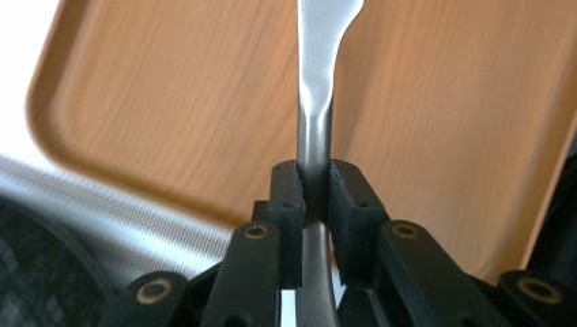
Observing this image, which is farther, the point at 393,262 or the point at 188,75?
the point at 188,75

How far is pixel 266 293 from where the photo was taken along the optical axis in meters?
0.05

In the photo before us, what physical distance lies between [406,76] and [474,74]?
37mm

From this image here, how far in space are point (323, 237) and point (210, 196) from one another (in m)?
0.08

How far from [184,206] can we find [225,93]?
6.5 cm

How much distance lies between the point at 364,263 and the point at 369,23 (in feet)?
0.45

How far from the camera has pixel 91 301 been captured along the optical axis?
158mm

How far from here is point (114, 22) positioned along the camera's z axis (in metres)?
0.16

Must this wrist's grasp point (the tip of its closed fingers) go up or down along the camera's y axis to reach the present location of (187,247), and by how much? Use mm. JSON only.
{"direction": "down", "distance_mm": 39}

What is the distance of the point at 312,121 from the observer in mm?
93

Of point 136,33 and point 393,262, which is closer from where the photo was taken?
point 393,262

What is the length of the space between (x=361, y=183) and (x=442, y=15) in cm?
13.1

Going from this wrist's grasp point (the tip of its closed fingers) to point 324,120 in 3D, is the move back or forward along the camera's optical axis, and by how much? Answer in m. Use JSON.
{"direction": "back", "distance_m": 0.020}

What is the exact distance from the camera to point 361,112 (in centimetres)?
16.1

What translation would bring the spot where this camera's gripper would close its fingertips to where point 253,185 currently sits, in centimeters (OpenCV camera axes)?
(-2.8, 0.5, 4.8)

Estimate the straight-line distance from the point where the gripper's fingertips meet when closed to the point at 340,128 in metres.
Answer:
0.06

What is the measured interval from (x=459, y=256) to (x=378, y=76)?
0.11m

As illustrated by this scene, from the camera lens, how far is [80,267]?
15.5 centimetres

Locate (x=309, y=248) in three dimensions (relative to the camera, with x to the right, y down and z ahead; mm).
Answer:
(7, 27, 95)

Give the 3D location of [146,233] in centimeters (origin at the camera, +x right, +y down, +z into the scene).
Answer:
(-7.9, 3.9, 16.3)

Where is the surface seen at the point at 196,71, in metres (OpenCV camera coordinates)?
(-0.051, -0.051, 0.162)

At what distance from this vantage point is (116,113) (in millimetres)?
163

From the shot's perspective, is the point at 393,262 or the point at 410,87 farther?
the point at 410,87

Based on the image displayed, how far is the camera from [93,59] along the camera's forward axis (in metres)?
0.16

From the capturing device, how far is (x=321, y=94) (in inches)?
3.61
